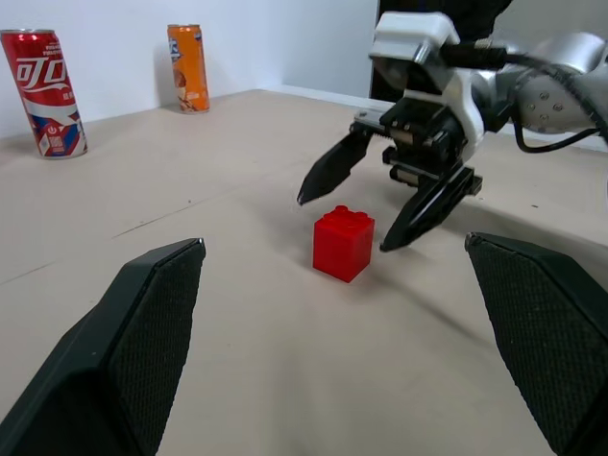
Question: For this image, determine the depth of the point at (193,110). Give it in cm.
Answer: 65.9 centimeters

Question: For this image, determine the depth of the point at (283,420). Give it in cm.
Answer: 16.3 centimeters

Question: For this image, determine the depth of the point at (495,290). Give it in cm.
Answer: 8.8 centimeters

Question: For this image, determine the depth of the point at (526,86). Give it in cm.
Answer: 26.8 centimeters

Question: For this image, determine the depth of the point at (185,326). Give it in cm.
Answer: 8.6 centimeters

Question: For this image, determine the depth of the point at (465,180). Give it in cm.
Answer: 26.3 centimeters

